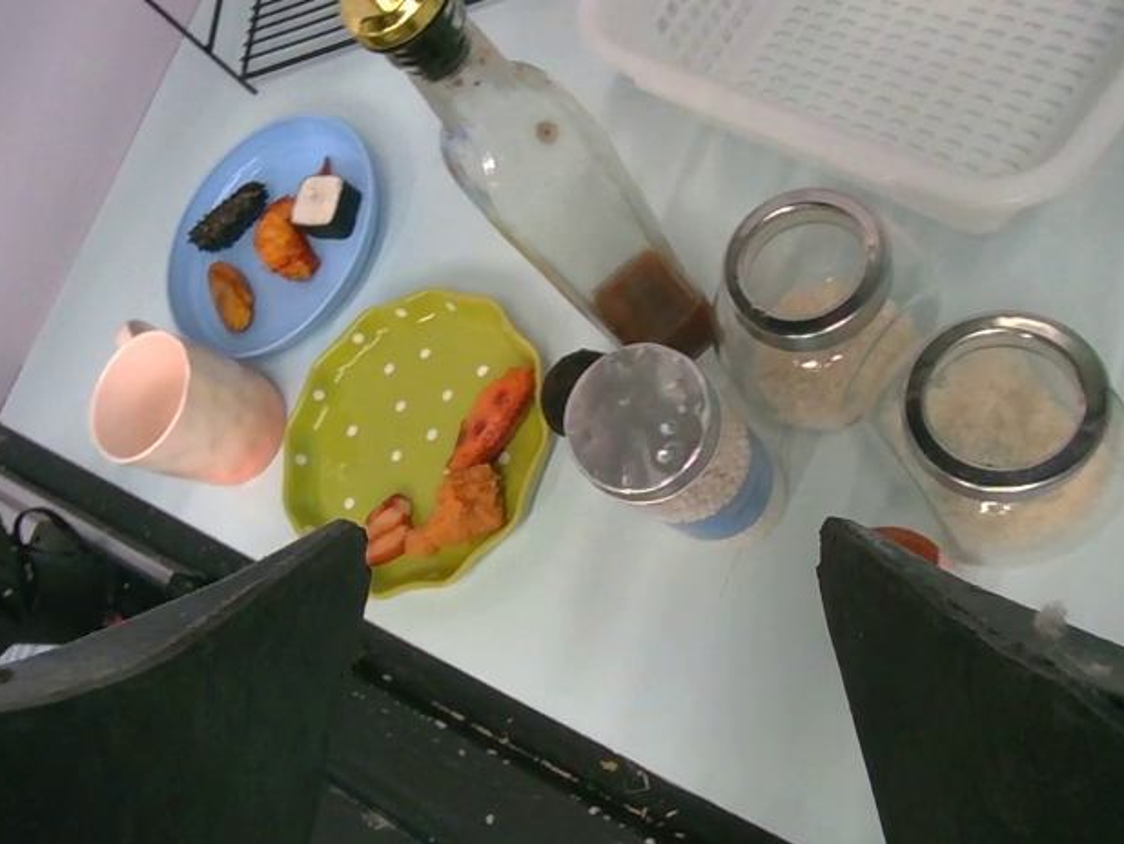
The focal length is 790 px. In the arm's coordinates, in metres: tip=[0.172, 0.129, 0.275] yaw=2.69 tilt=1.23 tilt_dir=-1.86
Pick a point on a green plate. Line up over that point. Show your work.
Green plate: pixel (399, 429)
Spot straight below the gripper: (816, 629)
Gap right in the image ~ -0.248 m
Gap up in the image ~ 0.130 m
Image right, in the arm's axes = (cos(yaw), sin(yaw)) = (cos(2.69), sin(2.69)) = (-0.900, 0.436)
Image up, in the arm's axes = (-sin(yaw), cos(yaw)) = (-0.436, -0.900)
Move = gap right * image right + gap up * image up = -0.248 * (-0.900, 0.436) + 0.130 * (-0.436, -0.900) = (0.167, -0.225) m
Target = tip + move = (0.172, 0.129) + (0.167, -0.225) = (0.339, -0.096) m
Length of the move = sqrt(0.167**2 + (-0.225)**2) = 0.280 m
Already lined up (within 0.02 m)? 0.280 >= 0.02, so no
